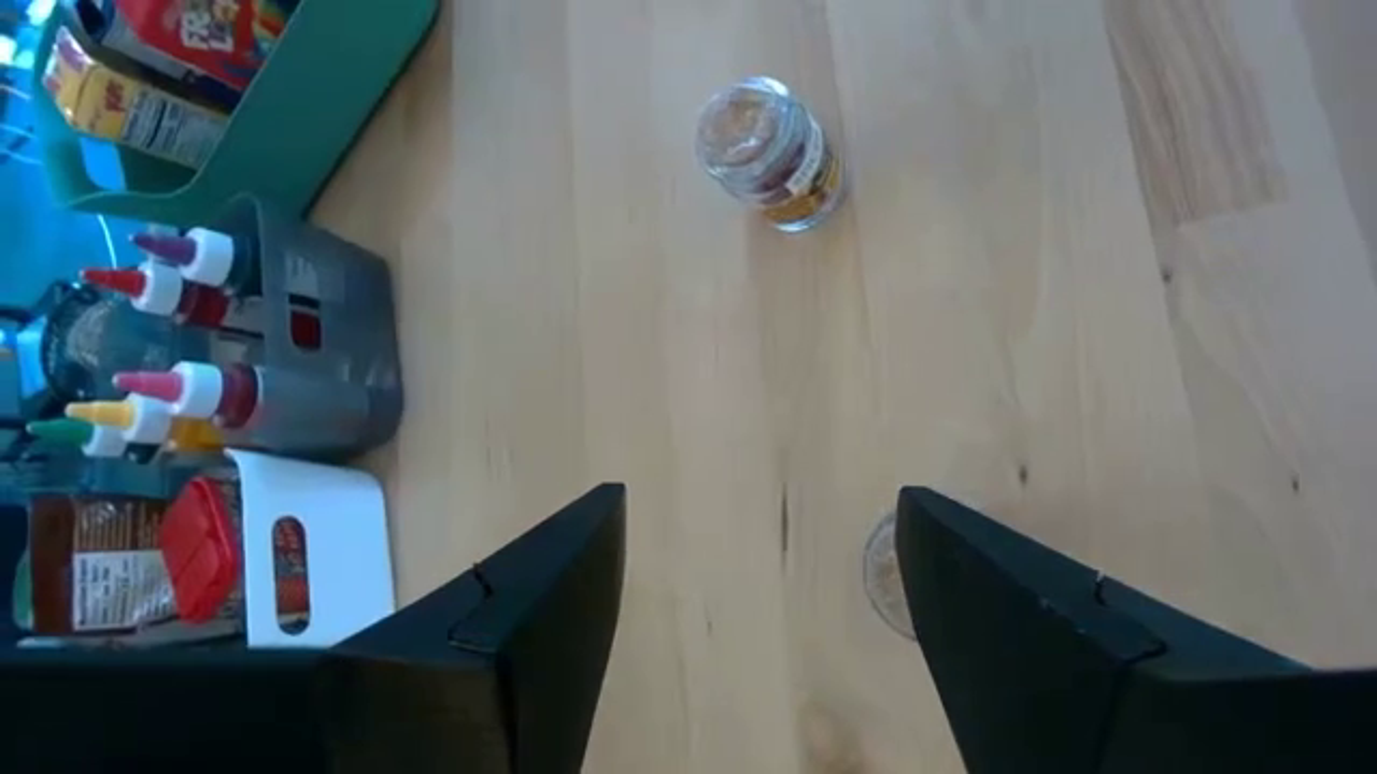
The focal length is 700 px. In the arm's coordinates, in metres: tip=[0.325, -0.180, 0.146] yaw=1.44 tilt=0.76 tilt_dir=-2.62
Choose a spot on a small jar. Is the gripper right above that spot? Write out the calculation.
Small jar: pixel (767, 153)
Spot straight below the gripper: (948, 537)
Error right in the picture ≈ -0.038 m
Error up in the picture ≈ 0.128 m
Picture right, in the arm's axes = (cos(yaw), sin(yaw)) = (cos(1.44), sin(1.44)) = (0.130, 0.991)
Picture up, in the arm's axes = (-sin(yaw), cos(yaw)) = (-0.991, 0.130)
Move = error right × picture right + error up × picture up = -0.038 × (0.130, 0.991) + 0.128 × (-0.991, 0.130) = (-0.132, -0.021) m
New position = tip + move = (0.325, -0.180) + (-0.132, -0.021) = (0.193, -0.201) m
Length of the move = √((-0.132)² + (-0.021)²) = 0.134 m
Lined up (within 0.02 m)? 0.134 ≥ 0.02, so no
